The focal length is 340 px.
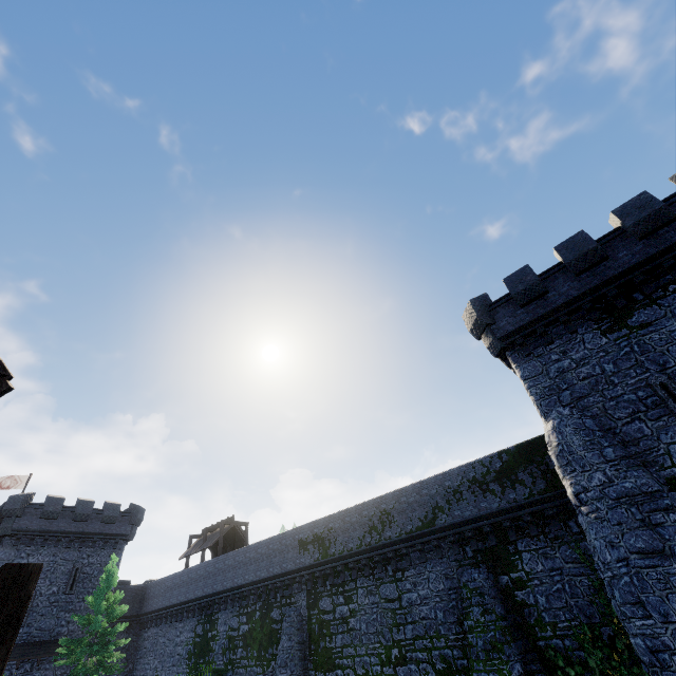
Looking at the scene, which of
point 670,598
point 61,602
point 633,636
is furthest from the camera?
point 61,602

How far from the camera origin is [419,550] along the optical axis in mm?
18391

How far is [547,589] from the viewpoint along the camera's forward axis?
14.3 m

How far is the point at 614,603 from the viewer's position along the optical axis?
1066 cm

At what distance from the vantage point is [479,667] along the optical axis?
1357cm

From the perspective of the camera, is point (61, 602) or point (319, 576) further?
point (61, 602)

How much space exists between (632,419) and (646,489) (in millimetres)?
2431

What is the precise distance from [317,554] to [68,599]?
83.6 feet

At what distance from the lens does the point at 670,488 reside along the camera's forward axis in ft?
36.0

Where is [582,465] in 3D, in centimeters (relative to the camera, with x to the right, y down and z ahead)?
(887, 462, 1227)

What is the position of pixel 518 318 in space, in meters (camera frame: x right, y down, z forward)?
(8.74, -0.95, 16.41)

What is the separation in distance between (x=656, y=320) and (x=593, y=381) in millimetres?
3202

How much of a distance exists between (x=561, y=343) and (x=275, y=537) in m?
23.7

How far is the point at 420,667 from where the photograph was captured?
1634 cm

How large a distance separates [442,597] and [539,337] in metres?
13.7

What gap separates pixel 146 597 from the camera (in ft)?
115

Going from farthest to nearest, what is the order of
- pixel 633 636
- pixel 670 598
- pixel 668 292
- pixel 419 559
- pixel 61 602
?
1. pixel 61 602
2. pixel 419 559
3. pixel 668 292
4. pixel 633 636
5. pixel 670 598

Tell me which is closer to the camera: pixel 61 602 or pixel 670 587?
pixel 670 587

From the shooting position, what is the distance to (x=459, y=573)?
16.8 meters

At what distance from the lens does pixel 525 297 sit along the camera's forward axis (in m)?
16.2

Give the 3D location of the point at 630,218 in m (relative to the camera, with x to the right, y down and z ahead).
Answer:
(12.32, -5.06, 14.26)

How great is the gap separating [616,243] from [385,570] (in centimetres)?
2047

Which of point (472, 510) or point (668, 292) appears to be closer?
point (668, 292)
